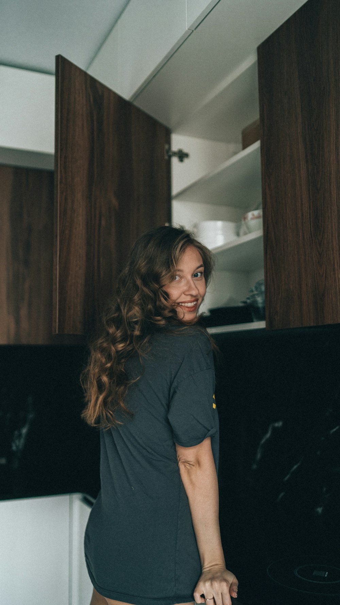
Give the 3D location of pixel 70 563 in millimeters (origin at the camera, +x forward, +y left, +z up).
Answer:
(2076, 420, -1107)

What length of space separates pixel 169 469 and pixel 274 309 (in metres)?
0.43

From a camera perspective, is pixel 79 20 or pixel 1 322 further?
pixel 1 322

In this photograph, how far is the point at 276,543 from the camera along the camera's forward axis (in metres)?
1.30

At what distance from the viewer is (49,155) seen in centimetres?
195

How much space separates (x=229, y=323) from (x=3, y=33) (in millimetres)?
1383

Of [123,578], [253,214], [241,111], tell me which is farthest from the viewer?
[241,111]

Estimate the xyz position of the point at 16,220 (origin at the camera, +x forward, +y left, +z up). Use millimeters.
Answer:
(2186, 684, 364)

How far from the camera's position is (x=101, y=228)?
1498mm

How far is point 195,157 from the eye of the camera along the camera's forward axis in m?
1.91

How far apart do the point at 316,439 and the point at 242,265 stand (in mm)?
631

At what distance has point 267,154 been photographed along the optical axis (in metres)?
1.20

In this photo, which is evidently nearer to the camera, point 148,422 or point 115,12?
point 148,422

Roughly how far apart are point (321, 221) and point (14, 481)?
180 centimetres

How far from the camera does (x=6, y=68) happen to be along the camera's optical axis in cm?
189

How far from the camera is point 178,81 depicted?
1.58 meters

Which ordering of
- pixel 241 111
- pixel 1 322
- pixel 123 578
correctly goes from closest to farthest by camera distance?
1. pixel 123 578
2. pixel 241 111
3. pixel 1 322

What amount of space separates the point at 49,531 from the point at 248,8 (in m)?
2.05

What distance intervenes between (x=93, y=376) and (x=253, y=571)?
0.56 meters

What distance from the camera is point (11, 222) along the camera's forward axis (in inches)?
85.7

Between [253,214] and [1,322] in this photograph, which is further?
[1,322]

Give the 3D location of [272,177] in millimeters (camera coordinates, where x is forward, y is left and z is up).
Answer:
(1177, -246, 300)

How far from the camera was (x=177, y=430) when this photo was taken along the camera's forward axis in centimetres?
95
